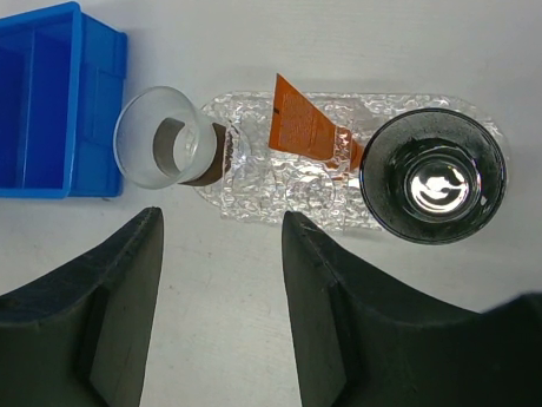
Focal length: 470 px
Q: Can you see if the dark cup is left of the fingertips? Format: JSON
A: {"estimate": false}
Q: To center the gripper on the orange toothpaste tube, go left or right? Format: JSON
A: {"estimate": "right"}
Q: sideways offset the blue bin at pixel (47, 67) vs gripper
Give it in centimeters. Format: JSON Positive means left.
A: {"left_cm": 20.3}
